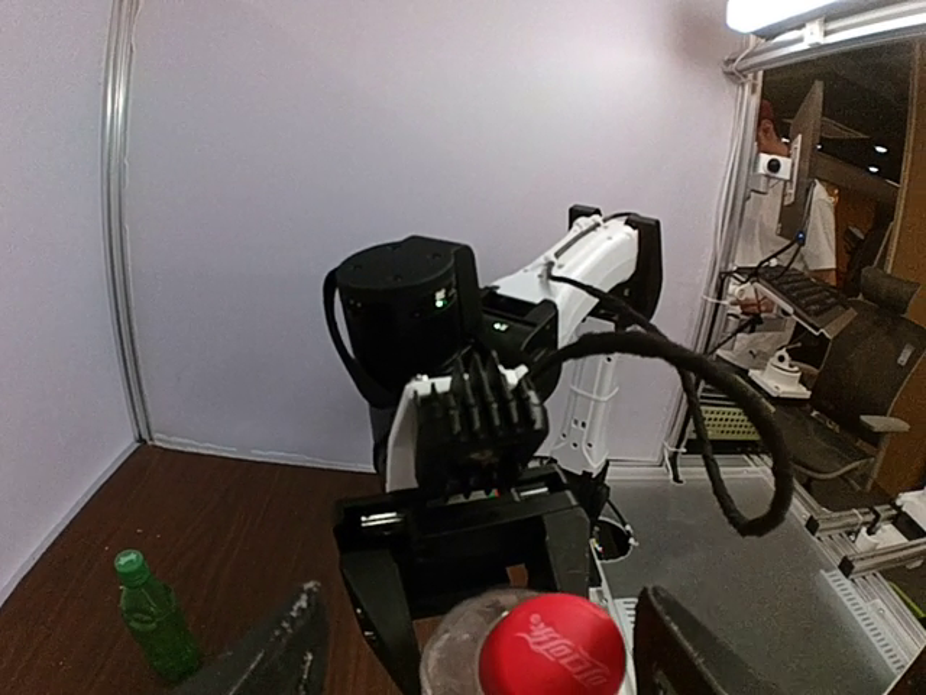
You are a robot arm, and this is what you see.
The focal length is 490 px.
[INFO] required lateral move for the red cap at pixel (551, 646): right
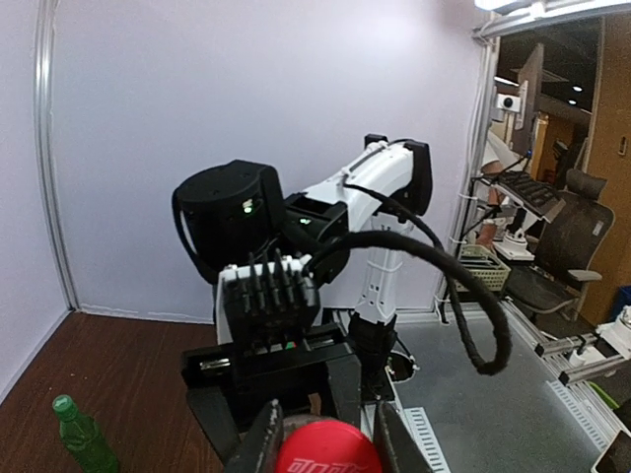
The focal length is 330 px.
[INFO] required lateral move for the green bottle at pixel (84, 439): left
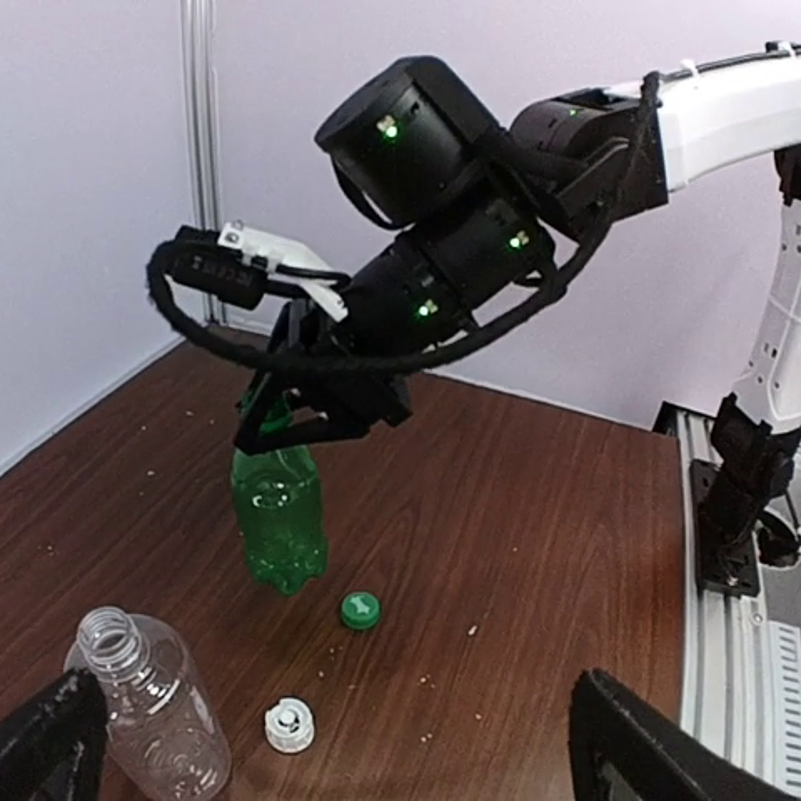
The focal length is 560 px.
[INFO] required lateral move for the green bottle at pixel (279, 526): left
